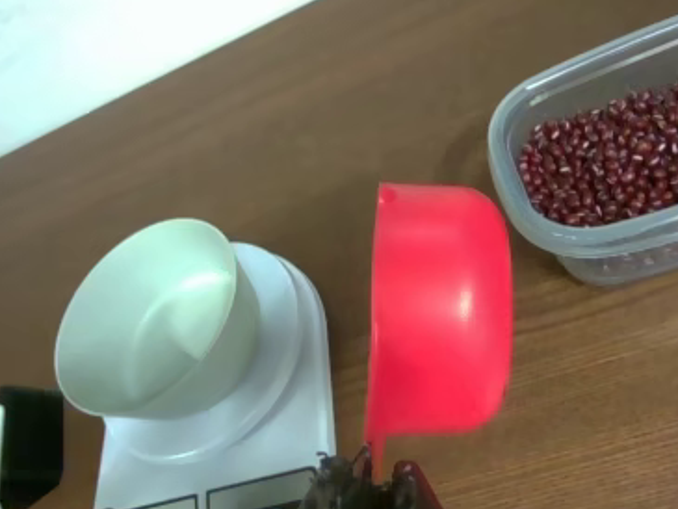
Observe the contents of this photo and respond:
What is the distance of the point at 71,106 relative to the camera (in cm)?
67.4

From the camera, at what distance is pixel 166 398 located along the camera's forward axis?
302mm

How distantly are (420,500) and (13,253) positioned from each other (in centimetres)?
60.5

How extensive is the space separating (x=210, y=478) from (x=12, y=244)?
38.4 cm

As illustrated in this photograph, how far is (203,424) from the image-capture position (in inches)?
13.30

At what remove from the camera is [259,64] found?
0.58 m

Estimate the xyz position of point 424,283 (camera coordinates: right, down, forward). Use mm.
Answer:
(13, 4, 91)

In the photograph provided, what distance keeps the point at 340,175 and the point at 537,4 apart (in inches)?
8.09

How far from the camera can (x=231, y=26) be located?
0.62 meters

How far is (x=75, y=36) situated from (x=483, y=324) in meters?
0.63

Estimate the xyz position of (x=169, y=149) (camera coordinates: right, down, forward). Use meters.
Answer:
(-0.155, -0.097, 0.573)

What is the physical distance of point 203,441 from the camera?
0.33m

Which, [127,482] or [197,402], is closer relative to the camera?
[197,402]

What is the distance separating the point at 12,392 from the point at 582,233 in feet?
0.81

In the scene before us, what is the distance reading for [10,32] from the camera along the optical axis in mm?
604

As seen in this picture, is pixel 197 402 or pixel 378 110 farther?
pixel 378 110

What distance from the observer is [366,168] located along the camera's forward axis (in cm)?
44.8

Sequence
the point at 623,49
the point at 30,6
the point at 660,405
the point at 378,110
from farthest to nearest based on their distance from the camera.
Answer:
the point at 30,6
the point at 378,110
the point at 623,49
the point at 660,405

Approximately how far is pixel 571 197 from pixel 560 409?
10.7 cm

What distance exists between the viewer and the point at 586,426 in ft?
0.94

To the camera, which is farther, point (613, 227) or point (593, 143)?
point (593, 143)

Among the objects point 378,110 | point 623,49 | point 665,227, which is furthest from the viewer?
point 378,110

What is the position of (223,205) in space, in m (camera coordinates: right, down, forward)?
(-0.092, -0.039, 0.495)
